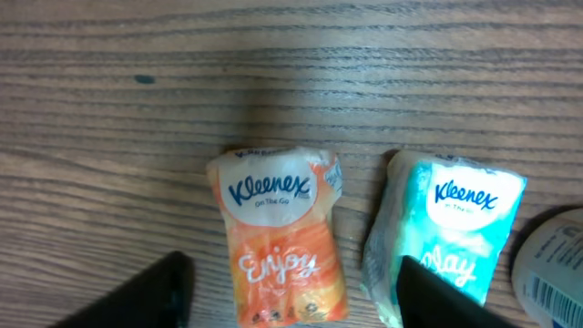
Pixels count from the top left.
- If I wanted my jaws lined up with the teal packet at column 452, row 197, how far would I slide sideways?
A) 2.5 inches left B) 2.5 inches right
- B)
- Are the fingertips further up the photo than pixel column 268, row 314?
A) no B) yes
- B)
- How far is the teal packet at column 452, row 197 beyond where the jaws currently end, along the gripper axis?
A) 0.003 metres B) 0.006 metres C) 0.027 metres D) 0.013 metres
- C)
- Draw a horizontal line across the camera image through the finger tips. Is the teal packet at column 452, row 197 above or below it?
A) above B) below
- A)
